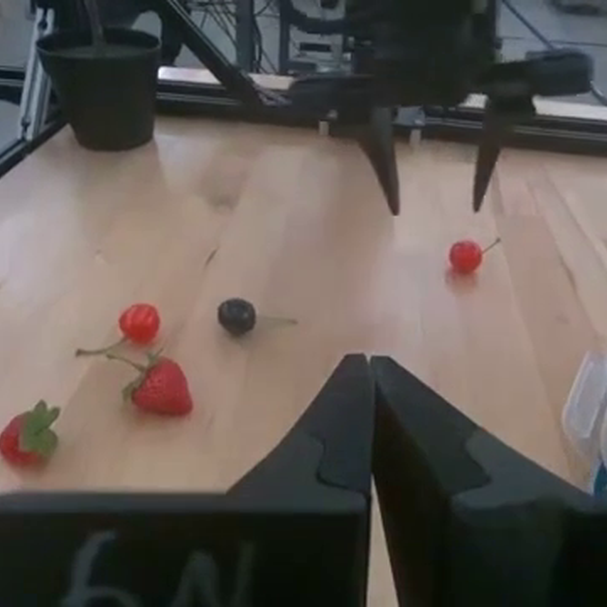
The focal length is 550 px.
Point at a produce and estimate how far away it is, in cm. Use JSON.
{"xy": [26, 439], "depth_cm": 27.5}
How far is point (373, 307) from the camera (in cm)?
40.5
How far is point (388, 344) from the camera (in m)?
0.374
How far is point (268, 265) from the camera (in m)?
0.439
